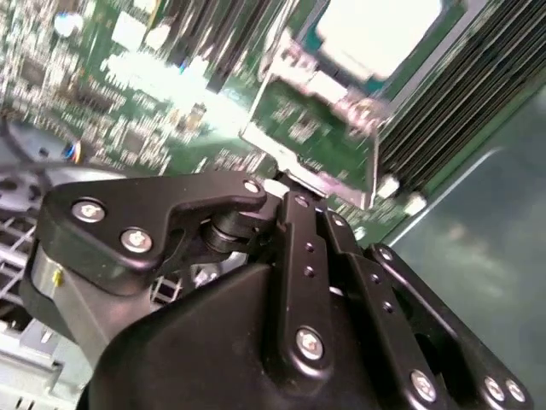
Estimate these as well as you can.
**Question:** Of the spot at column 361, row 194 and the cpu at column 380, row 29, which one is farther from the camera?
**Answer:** The spot at column 361, row 194

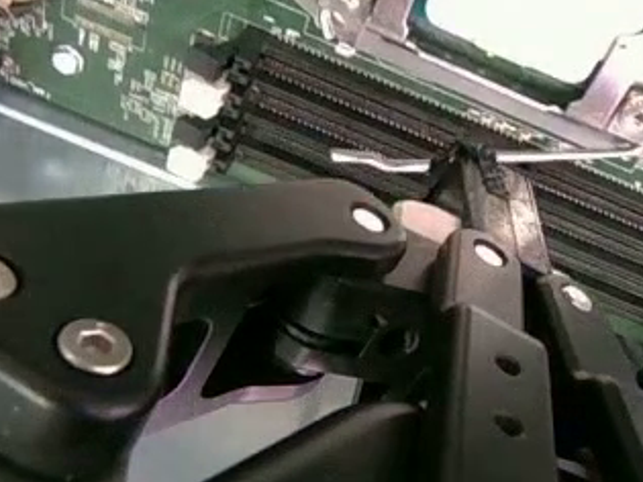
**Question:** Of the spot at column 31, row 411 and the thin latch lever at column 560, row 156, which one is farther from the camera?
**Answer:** The thin latch lever at column 560, row 156

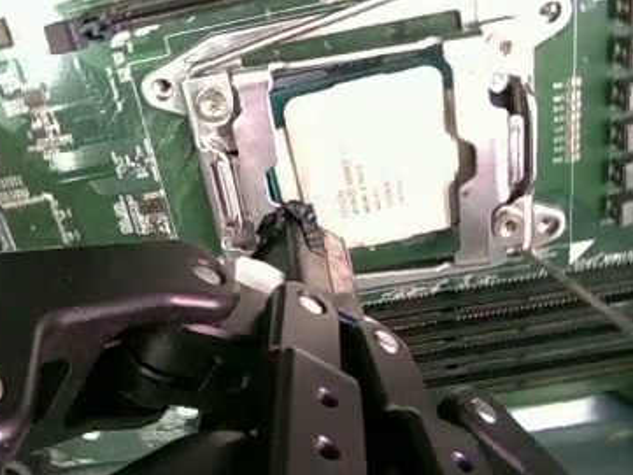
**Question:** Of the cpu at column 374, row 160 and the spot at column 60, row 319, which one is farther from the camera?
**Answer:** The cpu at column 374, row 160

